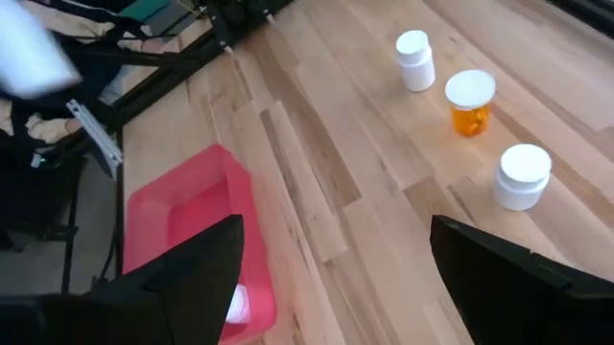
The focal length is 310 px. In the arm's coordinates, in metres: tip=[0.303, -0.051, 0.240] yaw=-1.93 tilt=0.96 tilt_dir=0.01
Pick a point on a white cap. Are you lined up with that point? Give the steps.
White cap: at (470, 85)
Where the gripper would land if lowered straight down: (440, 303)
Error right in the picture ≈ 0.075 m
Error up in the picture ≈ 0.192 m
Picture right, in the arm's axes = (cos(yaw), sin(yaw)) = (cos(-1.93), sin(-1.93)) = (-0.352, -0.936)
Picture up, in the arm's axes = (-sin(yaw), cos(yaw)) = (0.936, -0.352)
Move = error right × picture right + error up × picture up = 0.075 × (-0.352, -0.936) + 0.192 × (0.936, -0.352) = (0.153, -0.138) m
Target = tip + move = (0.303, -0.051) + (0.153, -0.138) = (0.456, -0.189) m
Length of the move = √(0.153² + (-0.138)²) = 0.206 m
Lined up (within 0.02 m)? 0.206 ≥ 0.02, so no
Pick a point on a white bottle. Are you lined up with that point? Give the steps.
White bottle: at (414, 52)
Where the gripper would land if lowered straight down: (440, 303)
Error right in the picture ≈ 0.032 m (as if seen from straight overhead; perspective puts the point's pixel left of the landing spot)
Error up in the picture ≈ 0.257 m
Picture right, in the arm's axes = (cos(yaw), sin(yaw)) = (cos(-1.93), sin(-1.93)) = (-0.352, -0.936)
Picture up, in the arm's axes = (-sin(yaw), cos(yaw)) = (0.936, -0.352)
Move = error right × picture right + error up × picture up = 0.032 × (-0.352, -0.936) + 0.257 × (0.936, -0.352) = (0.229, -0.120) m
Target = tip + move = (0.303, -0.051) + (0.229, -0.120) = (0.532, -0.171) m
Length of the move = √(0.229² + (-0.120)²) = 0.259 m
Lined up (within 0.02 m)? 0.259 ≥ 0.02, so no
